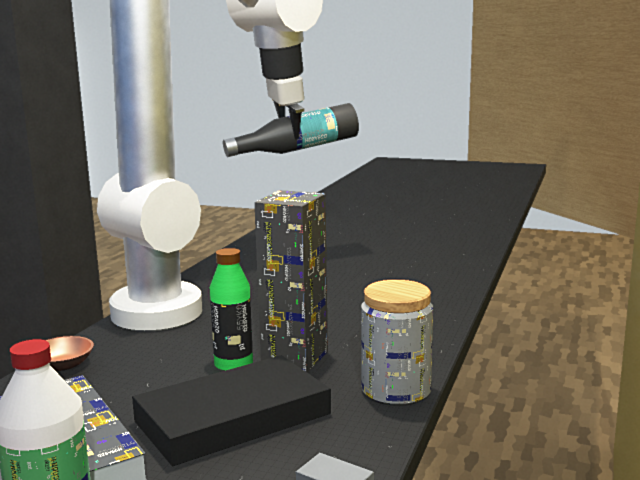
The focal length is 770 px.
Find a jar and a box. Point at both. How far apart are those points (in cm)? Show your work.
Jar: at (397, 342), depth ~ 85.6 cm
Box: at (292, 276), depth ~ 93.8 cm
Difference across the image ~ 13.9 cm
Depth difference = 93.8 - 85.6 = 8.2 cm
Total distance = sqrt(difference across the image**2 + depth difference**2) = sqrt(13.9**2 + 8.2**2) = 16.1 cm
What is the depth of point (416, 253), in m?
1.461
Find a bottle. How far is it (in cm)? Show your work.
Position in the image: (309, 135)
Edges: (223, 148), (357, 118)
Size in pixels = sqrt((357 - 223)**2 + (148 - 118)**2) = 137 px
Actual size ~ 23.5 cm
Distance = focal length * actual size / size in pixels = 770 * 23.5 / 137 = 132.1 cm
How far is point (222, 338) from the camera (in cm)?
97.2
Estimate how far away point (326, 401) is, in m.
0.860
